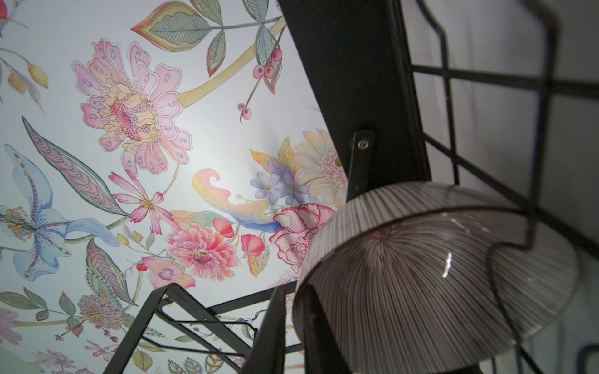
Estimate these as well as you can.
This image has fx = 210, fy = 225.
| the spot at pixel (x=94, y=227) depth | 33.9 cm |
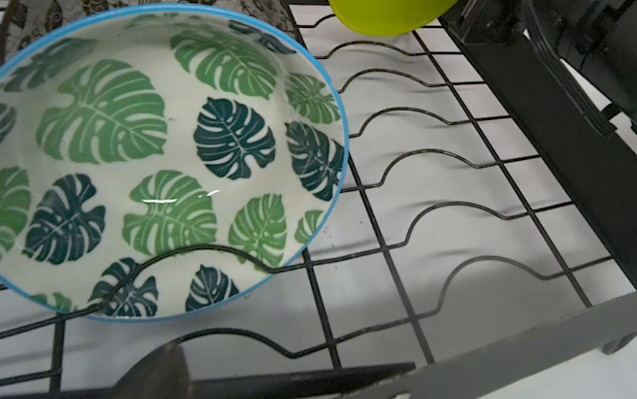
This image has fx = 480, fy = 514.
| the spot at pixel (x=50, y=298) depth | 20.1 cm |
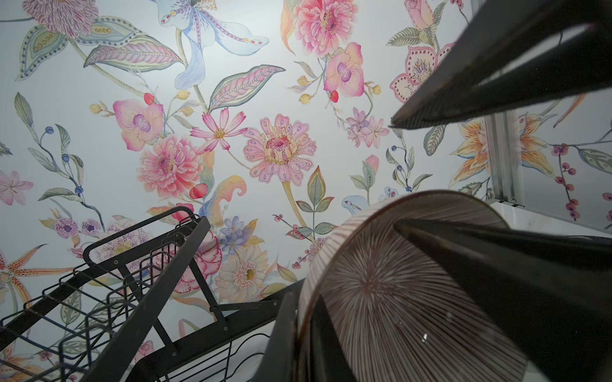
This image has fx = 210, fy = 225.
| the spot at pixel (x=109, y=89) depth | 37.9 cm |
